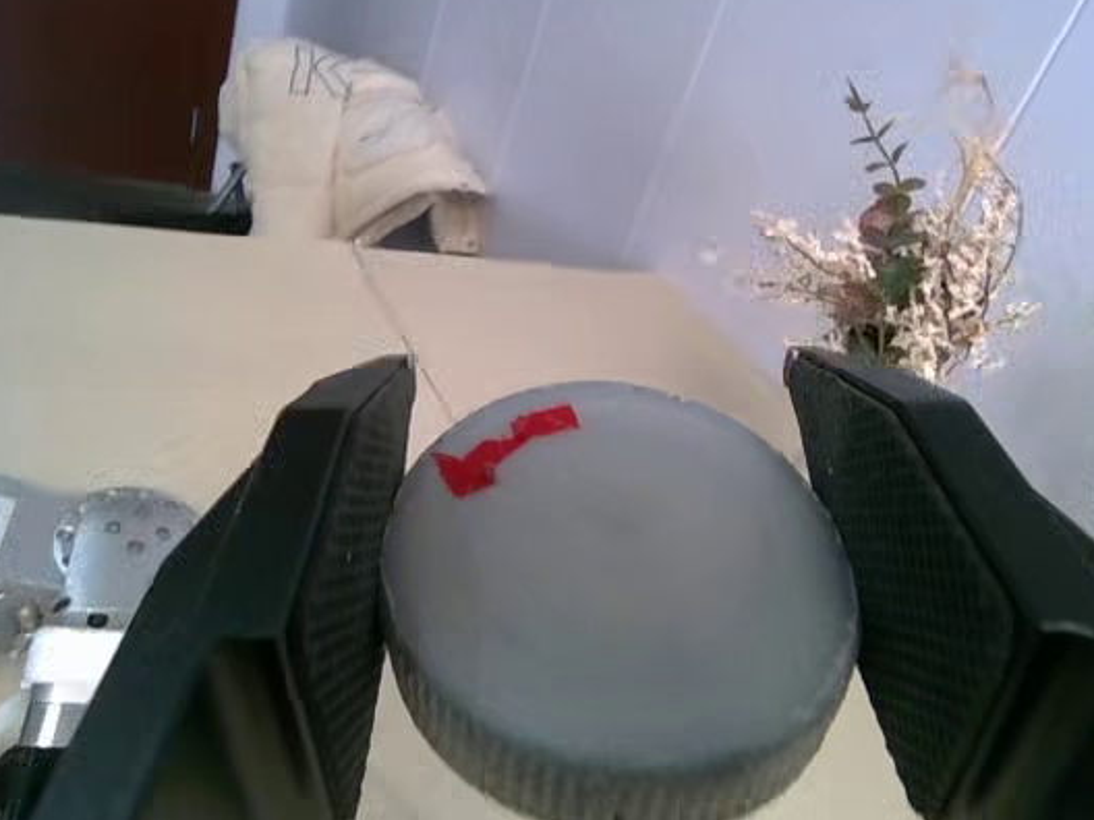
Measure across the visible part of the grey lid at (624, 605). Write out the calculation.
Actual size ≈ 4.4 cm
Opposite edges: (388, 605), (854, 605)
Size in pixels = 854 - 388 = 466 px
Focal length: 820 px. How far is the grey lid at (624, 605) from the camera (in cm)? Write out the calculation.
Distance = focal length · actual size / size in pixels = 820 · 4.4 / 466 = 7.7 cm
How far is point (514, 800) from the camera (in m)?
0.067
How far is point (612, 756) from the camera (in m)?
0.064
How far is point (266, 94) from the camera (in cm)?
118.7
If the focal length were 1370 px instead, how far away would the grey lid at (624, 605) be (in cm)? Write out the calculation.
Distance = focal length · actual size / size in pixels = 1370 · 4.4 / 466 = 12.9 cm
